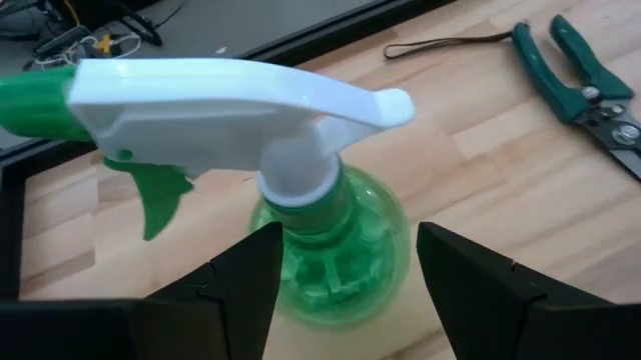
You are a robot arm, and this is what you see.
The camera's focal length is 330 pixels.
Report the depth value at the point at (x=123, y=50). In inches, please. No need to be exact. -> 67 in
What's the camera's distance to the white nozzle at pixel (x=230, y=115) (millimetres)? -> 75 mm
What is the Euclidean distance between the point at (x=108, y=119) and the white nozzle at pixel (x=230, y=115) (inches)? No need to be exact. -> 1 in
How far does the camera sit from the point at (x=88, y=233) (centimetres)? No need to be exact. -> 24 cm
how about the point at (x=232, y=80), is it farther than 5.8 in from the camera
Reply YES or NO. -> NO
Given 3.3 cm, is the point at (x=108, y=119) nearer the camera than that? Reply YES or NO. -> NO
